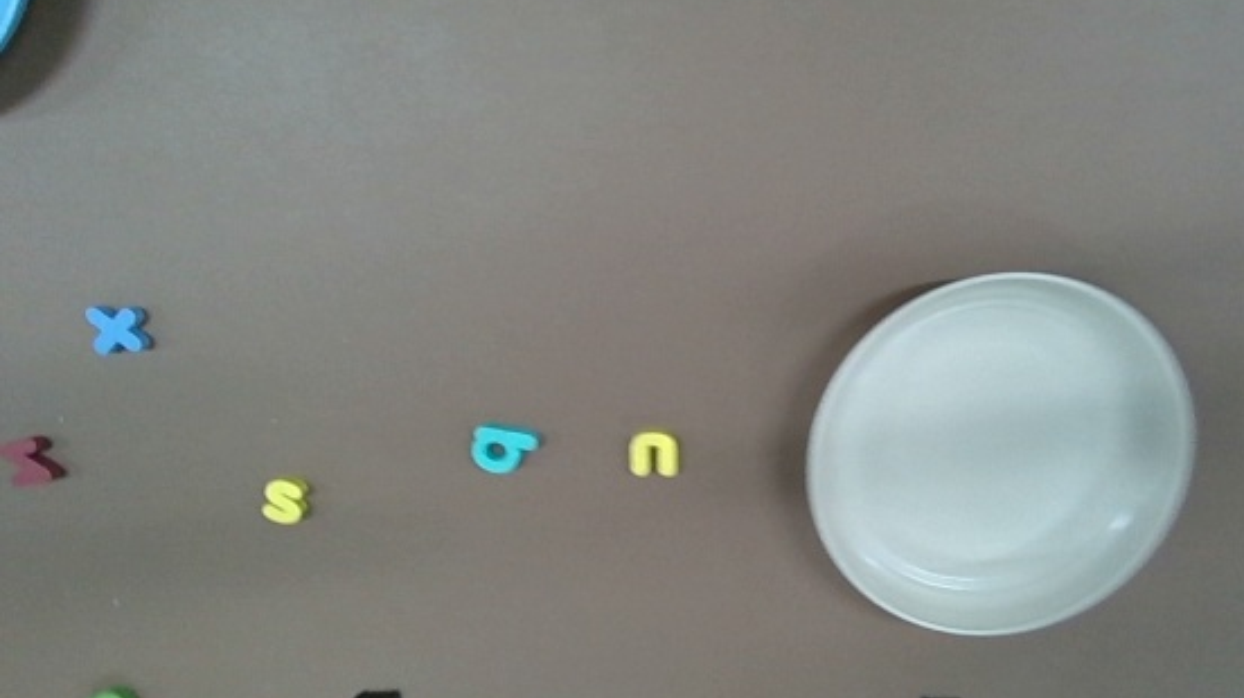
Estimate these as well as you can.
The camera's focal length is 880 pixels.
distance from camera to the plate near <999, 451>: 18 in
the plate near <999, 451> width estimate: 8 in
